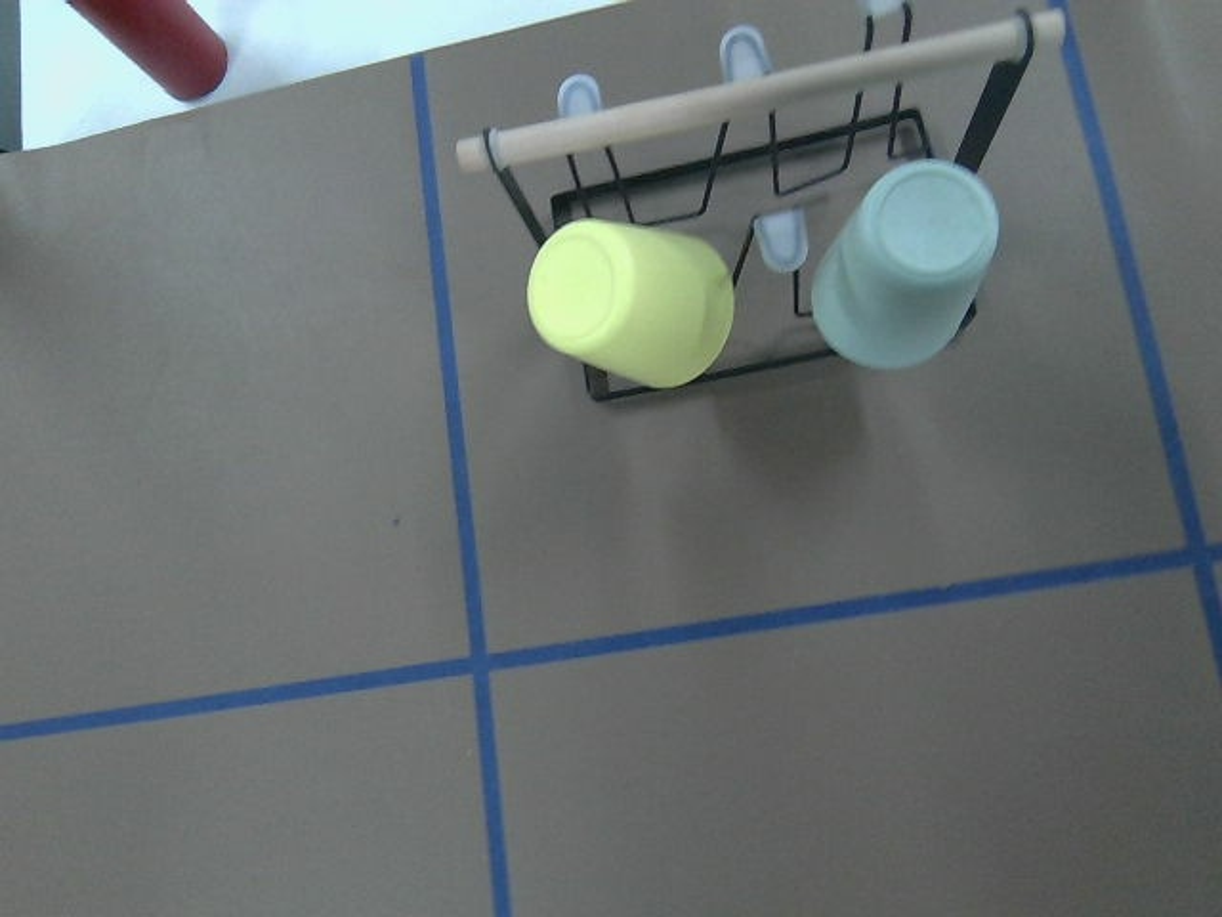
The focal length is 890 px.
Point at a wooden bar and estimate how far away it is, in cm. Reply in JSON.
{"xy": [764, 86], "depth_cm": 35.0}
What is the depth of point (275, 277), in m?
0.583
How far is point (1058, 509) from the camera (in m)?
0.484
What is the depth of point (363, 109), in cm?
58.5
